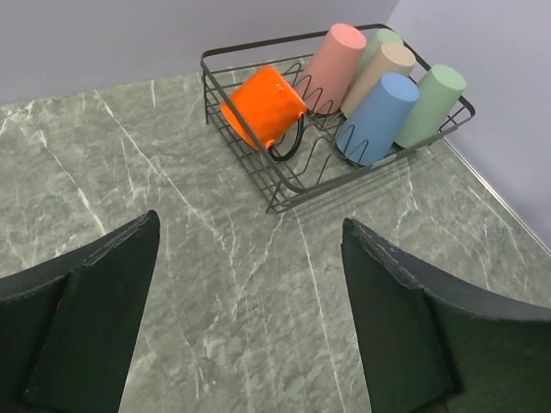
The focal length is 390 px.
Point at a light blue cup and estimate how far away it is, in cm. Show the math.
Position in the image: (366, 137)
Opposite edges: (348, 158), (411, 81)
Apparent size = sqrt((411 - 348)**2 + (158 - 81)**2) = 99 px
Real size ~ 14.4 cm
Depth = focal length * real size / apparent size = 390 * 14.4 / 99 = 56.7 cm
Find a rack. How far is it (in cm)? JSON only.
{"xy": [318, 169], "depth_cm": 61.8}
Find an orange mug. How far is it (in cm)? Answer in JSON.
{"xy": [265, 100], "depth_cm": 48.0}
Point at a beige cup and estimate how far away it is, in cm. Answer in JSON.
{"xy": [395, 58], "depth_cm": 58.5}
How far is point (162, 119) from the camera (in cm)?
59.0
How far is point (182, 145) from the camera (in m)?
0.572
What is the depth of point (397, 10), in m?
0.829
